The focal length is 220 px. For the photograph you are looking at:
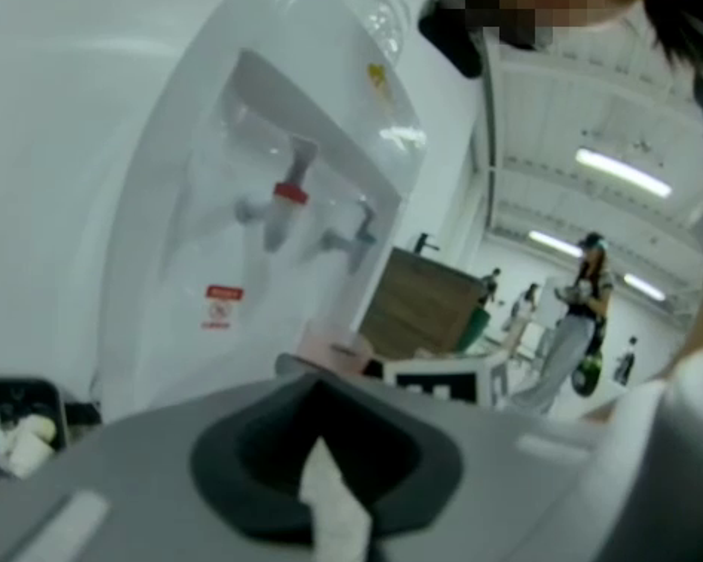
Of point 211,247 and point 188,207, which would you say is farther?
point 211,247

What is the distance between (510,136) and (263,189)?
3.78m

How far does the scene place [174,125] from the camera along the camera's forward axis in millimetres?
78

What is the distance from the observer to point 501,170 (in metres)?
3.02

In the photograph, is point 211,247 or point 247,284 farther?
point 247,284

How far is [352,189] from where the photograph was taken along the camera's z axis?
0.26 meters

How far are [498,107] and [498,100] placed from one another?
0.409 feet

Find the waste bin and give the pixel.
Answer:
(8,436)

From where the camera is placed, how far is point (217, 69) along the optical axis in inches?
3.08

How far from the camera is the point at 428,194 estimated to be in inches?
50.82

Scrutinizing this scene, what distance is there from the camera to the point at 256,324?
215 mm

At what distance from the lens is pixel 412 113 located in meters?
0.23

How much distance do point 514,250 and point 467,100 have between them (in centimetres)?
479.4

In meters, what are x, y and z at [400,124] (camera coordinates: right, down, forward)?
(0.061, -0.177, 0.222)

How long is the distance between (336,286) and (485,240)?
615.9 centimetres

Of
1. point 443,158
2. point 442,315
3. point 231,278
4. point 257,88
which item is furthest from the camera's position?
point 443,158

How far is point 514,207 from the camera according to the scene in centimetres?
428.5

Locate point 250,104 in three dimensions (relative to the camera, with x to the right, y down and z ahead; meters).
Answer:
(-0.070, -0.129, 0.124)
